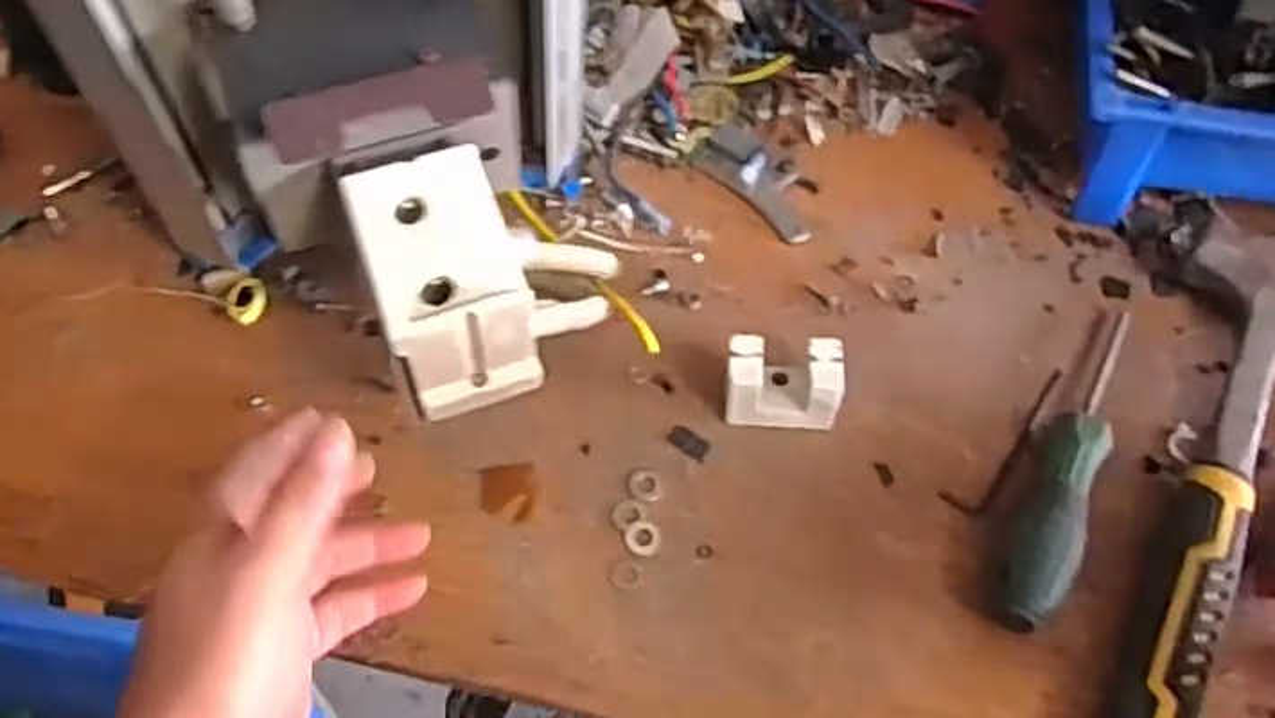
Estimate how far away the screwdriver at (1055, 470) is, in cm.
48.8
